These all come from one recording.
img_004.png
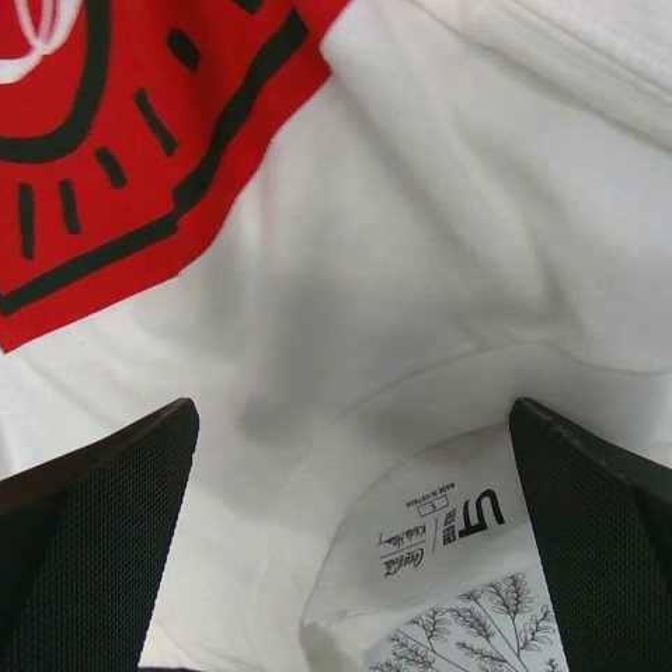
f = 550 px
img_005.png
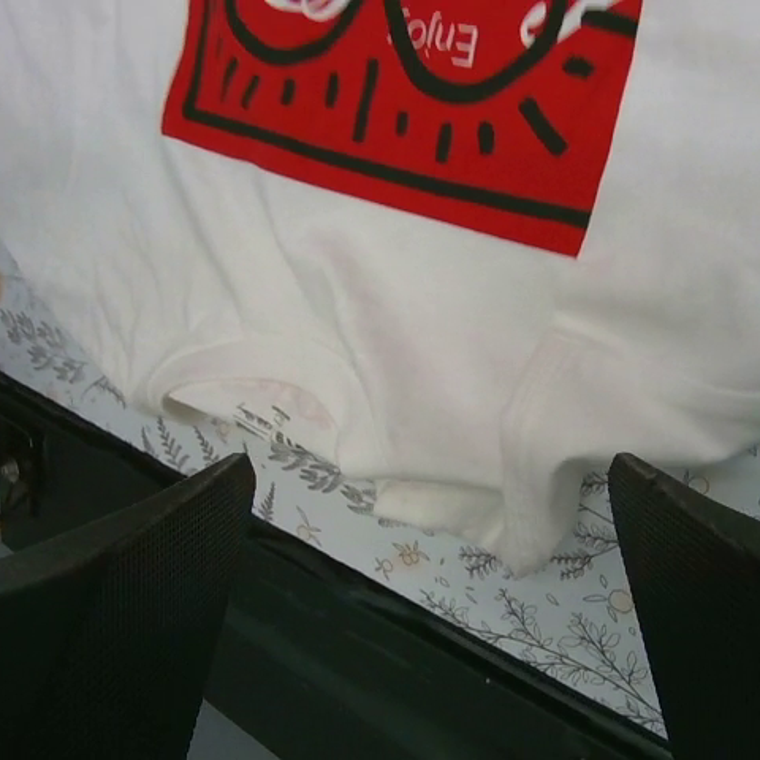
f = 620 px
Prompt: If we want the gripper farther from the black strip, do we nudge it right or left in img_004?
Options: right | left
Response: right

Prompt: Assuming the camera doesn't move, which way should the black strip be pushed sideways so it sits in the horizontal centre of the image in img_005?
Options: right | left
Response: left

